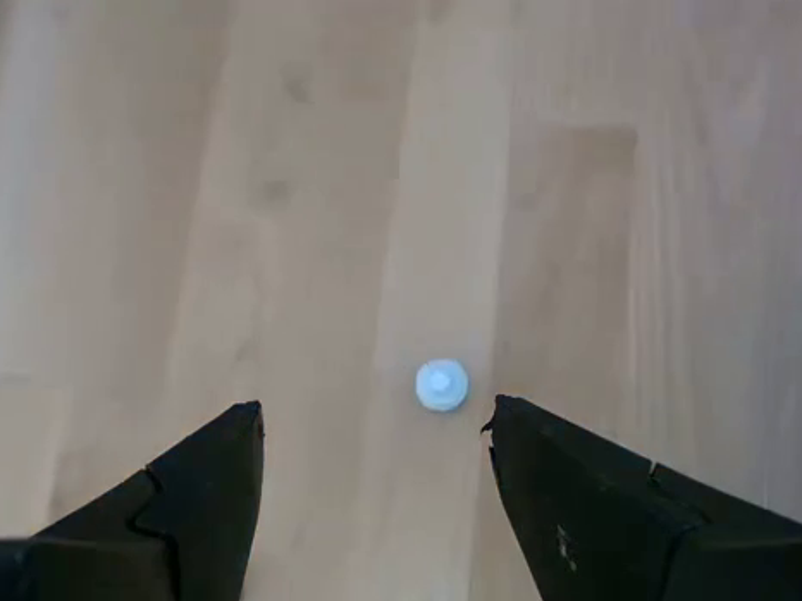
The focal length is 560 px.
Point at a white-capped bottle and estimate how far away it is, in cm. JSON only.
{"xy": [441, 384], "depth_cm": 19.0}
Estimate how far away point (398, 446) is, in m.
0.23
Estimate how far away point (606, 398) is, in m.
0.21
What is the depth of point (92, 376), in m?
0.27
